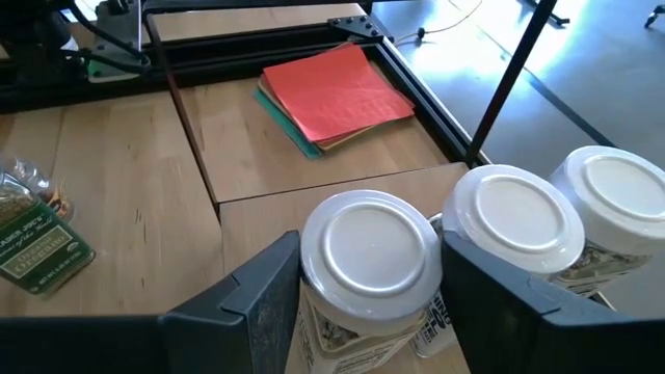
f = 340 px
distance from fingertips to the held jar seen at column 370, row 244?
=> 7 millimeters
